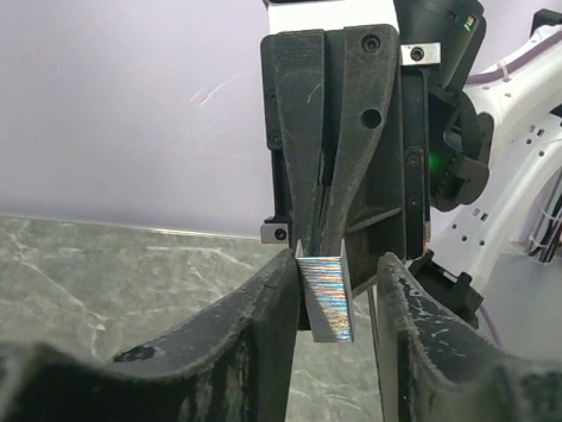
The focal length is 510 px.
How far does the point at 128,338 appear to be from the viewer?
610 millimetres

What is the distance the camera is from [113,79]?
2.386ft

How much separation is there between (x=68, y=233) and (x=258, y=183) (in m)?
0.27

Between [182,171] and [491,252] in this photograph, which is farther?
[182,171]

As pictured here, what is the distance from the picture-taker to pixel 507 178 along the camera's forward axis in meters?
0.48

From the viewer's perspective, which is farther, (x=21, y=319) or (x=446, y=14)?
(x=21, y=319)

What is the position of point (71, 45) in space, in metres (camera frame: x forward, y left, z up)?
(0.707, 0.267, 0.215)

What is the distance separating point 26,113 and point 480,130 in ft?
2.13

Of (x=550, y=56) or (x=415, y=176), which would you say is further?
(x=550, y=56)

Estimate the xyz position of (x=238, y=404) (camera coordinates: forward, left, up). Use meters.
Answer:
(0.073, 0.006, -0.027)

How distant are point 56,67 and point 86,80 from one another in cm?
3.9

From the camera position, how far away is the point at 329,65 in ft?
0.67

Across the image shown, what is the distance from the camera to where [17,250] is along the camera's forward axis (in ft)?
2.40

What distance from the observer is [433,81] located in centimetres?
28.7

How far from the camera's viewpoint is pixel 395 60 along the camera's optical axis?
7.64 inches

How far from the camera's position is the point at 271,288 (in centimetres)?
11.1

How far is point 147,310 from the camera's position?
25.47 inches

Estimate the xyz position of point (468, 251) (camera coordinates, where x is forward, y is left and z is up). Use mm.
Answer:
(488, -186, -40)

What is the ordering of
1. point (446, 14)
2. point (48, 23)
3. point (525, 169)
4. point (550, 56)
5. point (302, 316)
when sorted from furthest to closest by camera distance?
point (48, 23) → point (525, 169) → point (550, 56) → point (446, 14) → point (302, 316)

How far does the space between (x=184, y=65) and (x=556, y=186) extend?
0.58 m

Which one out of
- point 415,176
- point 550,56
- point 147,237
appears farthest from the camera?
point 147,237

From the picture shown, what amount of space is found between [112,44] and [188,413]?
0.72 m

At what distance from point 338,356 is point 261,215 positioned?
296 mm
